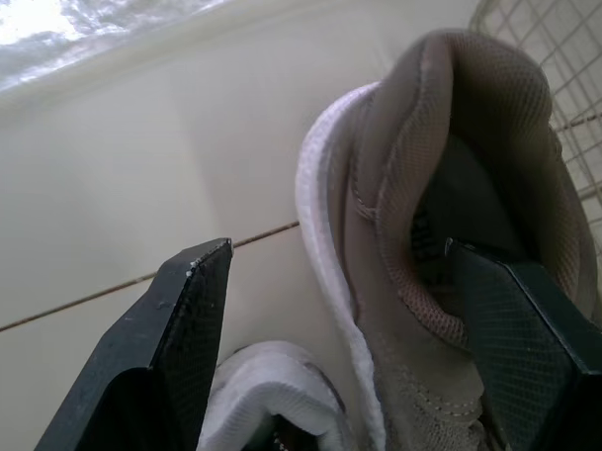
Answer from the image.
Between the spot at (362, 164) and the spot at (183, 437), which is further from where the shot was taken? spot at (362, 164)
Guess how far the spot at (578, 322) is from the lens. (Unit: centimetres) 6.4
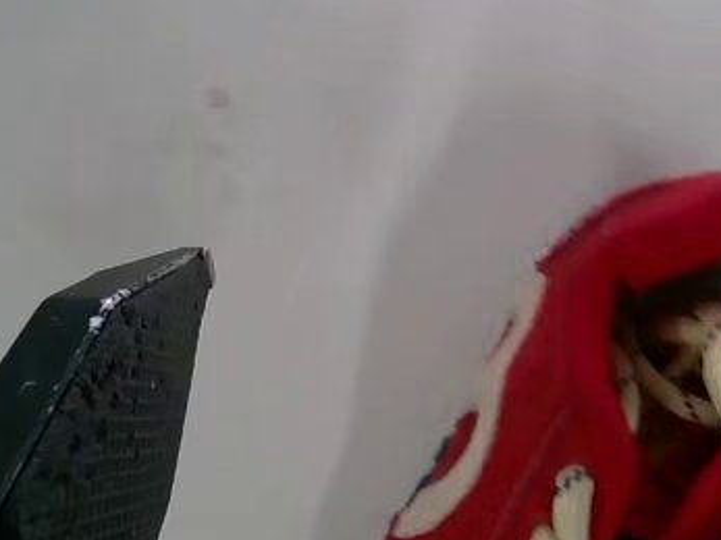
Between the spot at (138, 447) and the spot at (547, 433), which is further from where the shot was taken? spot at (547, 433)
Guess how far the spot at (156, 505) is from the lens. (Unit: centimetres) 8.5
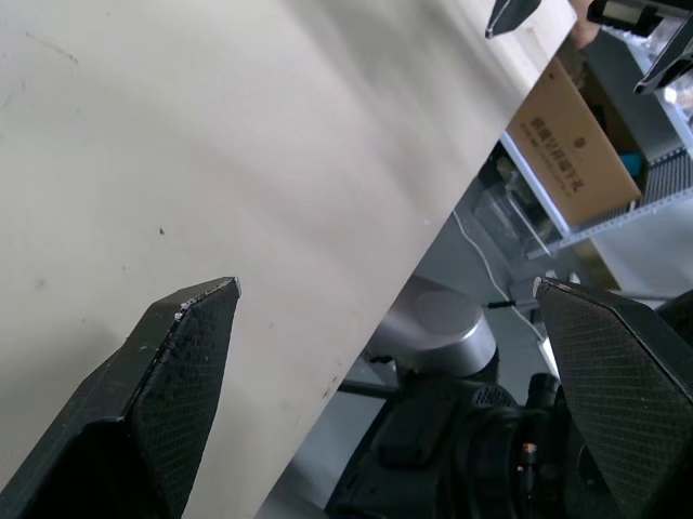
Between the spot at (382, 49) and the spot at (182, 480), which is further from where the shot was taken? spot at (382, 49)
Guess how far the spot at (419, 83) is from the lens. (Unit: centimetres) 24.0
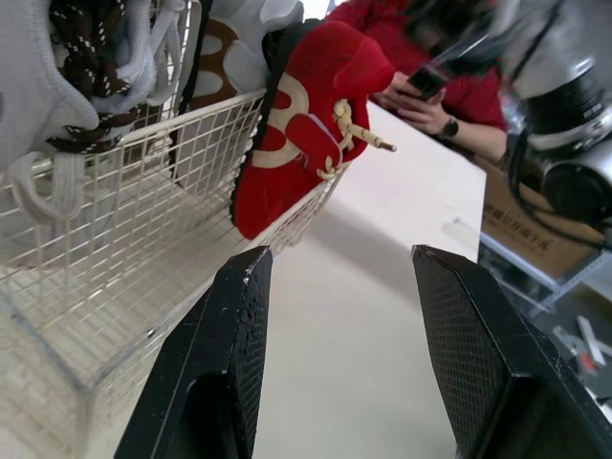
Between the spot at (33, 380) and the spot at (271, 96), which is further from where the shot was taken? spot at (271, 96)
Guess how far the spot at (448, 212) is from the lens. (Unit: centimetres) 54.0
